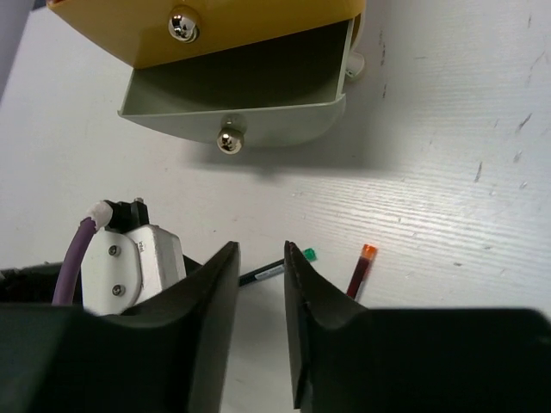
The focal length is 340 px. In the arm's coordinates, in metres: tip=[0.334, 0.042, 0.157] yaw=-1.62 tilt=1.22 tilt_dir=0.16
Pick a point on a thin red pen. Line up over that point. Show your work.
Thin red pen: at (368, 254)
Spot straight below the gripper: (355, 274)
Error right in the picture ≈ 0.011 m
Error up in the picture ≈ 0.016 m
Picture right, in the arm's axes = (cos(yaw), sin(yaw)) = (cos(-1.62), sin(-1.62)) = (-0.049, -0.999)
Picture up, in the arm's axes = (-sin(yaw), cos(yaw)) = (0.999, -0.049)
Move = error right · picture right + error up · picture up = 0.011 · (-0.049, -0.999) + 0.016 · (0.999, -0.049) = (0.015, -0.012) m
Target = tip + move = (0.334, 0.042) + (0.015, -0.012) = (0.349, 0.030) m
Distance to move = √(0.015² + (-0.012)²) = 0.019 m
Lined up before the move (within 0.02 m)? 0.019 < 0.02, so yes
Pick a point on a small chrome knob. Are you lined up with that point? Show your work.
Small chrome knob: at (230, 142)
Spot straight below the gripper: (355, 274)
Error right in the picture ≈ -0.080 m
Error up in the picture ≈ 0.107 m
Picture right, in the arm's axes = (cos(yaw), sin(yaw)) = (cos(-1.62), sin(-1.62)) = (-0.049, -0.999)
Picture up, in the arm's axes = (-sin(yaw), cos(yaw)) = (0.999, -0.049)
Move = error right · picture right + error up · picture up = -0.080 · (-0.049, -0.999) + 0.107 · (0.999, -0.049) = (0.111, 0.075) m
Target = tip + move = (0.334, 0.042) + (0.111, 0.075) = (0.445, 0.117) m
Distance to move = √(0.111² + 0.075²) = 0.134 m
Lined up (within 0.02 m)? 0.134 ≥ 0.02, so no
